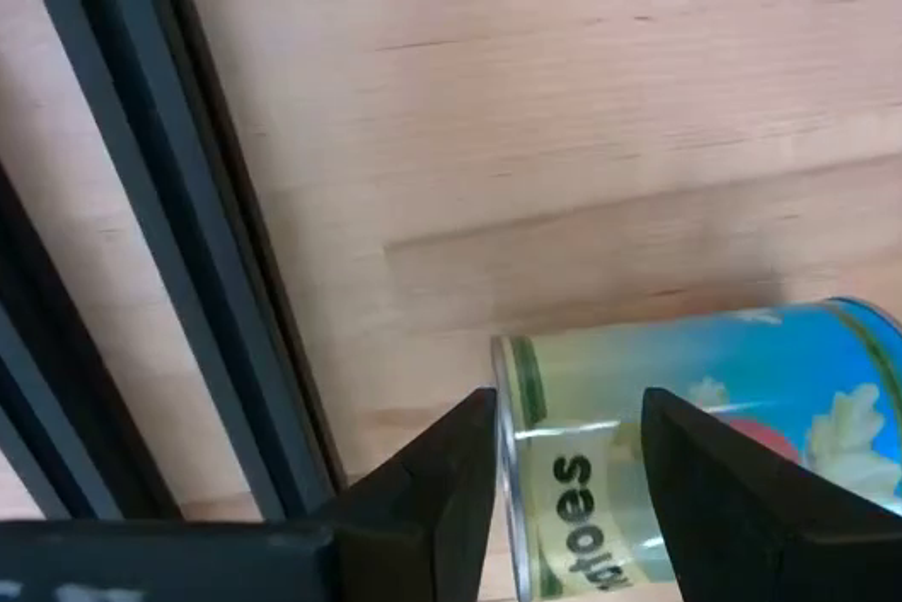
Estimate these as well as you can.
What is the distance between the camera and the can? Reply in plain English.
Looks like 12.2 cm.
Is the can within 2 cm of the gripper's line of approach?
no
